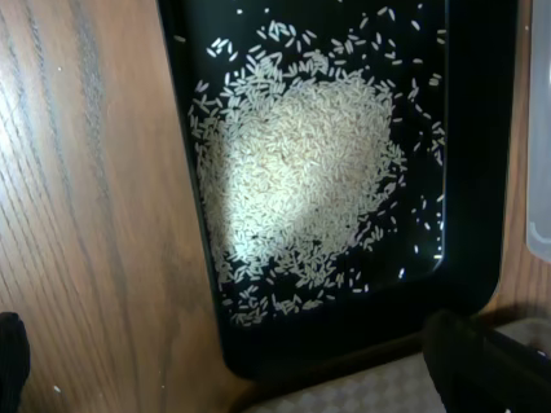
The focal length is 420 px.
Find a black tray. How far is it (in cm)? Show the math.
Position in the image: (273, 347)
Edges: (189, 165), (506, 165)
Size in pixels = 506 - 189 = 317 px
Real size ≈ 19.2 cm
Depth = focal length · real size / size in pixels = 420 · 19.2 / 317 = 25.4 cm
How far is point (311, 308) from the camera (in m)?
0.29
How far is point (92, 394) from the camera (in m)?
0.28
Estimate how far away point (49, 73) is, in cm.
21.6
